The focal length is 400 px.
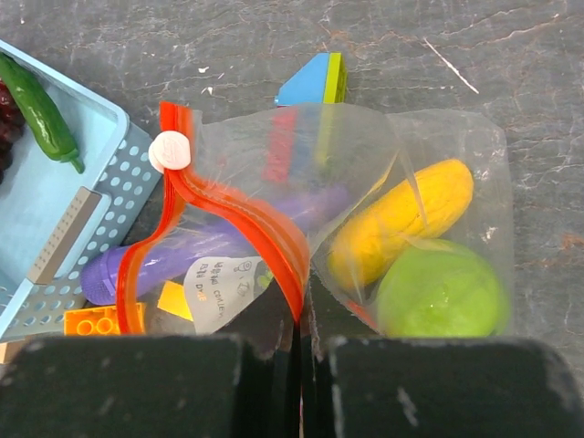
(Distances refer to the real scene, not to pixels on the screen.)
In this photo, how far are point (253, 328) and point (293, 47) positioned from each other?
33.9cm

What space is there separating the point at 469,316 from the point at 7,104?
473 mm

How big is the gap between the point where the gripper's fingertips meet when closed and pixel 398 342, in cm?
11.6

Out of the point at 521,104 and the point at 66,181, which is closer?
the point at 521,104

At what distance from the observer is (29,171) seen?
1.392ft

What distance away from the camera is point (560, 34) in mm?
304

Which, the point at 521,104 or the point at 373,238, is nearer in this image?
the point at 373,238

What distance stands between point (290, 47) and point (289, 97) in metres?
0.076

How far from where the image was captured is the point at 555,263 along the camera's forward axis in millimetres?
274

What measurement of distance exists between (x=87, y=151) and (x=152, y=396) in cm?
43.4

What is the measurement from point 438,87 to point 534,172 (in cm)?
10.1

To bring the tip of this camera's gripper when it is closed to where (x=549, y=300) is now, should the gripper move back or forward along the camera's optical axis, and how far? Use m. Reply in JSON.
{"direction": "forward", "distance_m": 0.121}

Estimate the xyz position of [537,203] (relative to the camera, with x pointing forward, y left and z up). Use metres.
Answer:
(0.285, -0.182, 0.012)

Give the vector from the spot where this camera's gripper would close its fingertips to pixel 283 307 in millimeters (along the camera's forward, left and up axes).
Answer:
(-54, 5, -4)

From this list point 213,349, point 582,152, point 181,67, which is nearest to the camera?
point 213,349

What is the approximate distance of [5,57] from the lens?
0.397 meters

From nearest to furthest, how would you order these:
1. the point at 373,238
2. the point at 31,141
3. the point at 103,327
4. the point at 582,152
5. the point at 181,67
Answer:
the point at 373,238 → the point at 582,152 → the point at 103,327 → the point at 181,67 → the point at 31,141

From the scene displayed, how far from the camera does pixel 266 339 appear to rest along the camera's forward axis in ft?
0.249

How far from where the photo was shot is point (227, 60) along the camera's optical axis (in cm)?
38.5

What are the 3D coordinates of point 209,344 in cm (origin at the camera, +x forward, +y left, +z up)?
(3.4, 0.7, -1.1)

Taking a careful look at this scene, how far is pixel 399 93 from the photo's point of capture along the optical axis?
331 mm

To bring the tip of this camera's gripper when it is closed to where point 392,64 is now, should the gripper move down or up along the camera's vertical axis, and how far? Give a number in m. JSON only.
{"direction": "up", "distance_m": 0.151}

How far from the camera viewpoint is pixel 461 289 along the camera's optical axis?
0.704 ft

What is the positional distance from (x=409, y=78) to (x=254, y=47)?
151 mm

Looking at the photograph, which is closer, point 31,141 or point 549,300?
point 549,300

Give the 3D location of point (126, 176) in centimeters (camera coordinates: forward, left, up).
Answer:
(33.6, 13.9, 3.6)

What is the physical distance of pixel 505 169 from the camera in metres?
0.294
